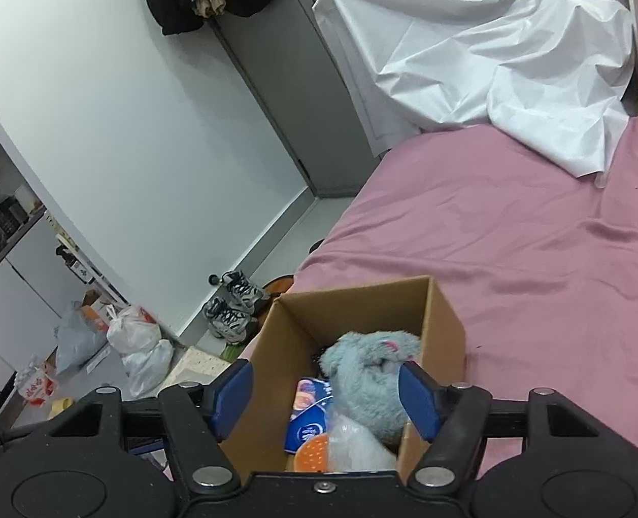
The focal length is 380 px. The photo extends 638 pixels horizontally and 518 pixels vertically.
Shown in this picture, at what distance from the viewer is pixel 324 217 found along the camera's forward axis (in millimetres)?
1622

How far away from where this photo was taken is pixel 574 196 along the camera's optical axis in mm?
364

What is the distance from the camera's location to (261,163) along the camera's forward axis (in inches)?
62.22

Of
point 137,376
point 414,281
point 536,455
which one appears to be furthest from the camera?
point 137,376

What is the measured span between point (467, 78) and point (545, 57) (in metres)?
0.164

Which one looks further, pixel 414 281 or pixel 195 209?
pixel 195 209

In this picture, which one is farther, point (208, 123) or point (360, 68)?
point (208, 123)

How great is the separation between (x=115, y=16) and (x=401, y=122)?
110.1cm

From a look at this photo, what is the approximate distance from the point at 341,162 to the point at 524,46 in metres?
1.025

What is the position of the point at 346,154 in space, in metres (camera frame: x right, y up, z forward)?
(0.110, 0.425, 1.502)

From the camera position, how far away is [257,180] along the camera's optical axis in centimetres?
157.5

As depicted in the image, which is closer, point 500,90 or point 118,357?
point 500,90

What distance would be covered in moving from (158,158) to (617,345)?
1381 mm

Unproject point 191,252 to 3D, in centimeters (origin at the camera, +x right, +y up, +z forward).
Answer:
(-48.2, 2.6, 138.2)

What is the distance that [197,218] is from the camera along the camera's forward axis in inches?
54.78

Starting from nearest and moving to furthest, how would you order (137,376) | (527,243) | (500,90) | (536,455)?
(536,455) < (527,243) < (500,90) < (137,376)

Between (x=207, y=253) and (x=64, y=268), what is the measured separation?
122.2 cm

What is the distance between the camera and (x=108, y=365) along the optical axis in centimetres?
159.5

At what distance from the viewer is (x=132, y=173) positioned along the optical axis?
1186mm

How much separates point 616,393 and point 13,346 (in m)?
2.600

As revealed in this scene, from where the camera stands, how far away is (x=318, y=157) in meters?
1.609

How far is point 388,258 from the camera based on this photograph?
17.37 inches

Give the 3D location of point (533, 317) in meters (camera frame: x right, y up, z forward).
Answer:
(0.187, -0.050, 0.292)
